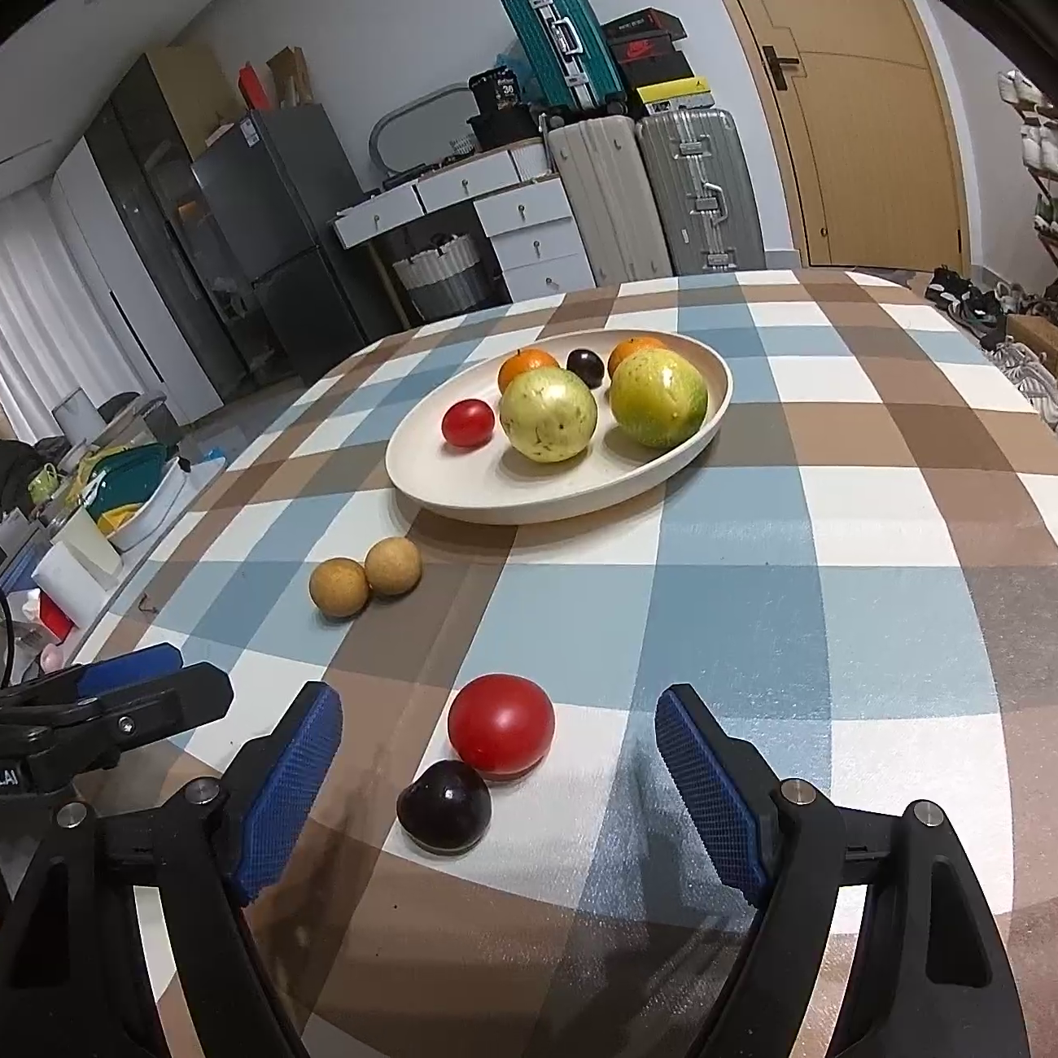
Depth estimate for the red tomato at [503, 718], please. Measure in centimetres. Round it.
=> 15
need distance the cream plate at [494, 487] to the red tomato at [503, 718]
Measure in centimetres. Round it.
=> 17
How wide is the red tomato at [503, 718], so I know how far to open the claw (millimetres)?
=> 35
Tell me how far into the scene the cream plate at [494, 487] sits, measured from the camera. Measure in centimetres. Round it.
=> 30
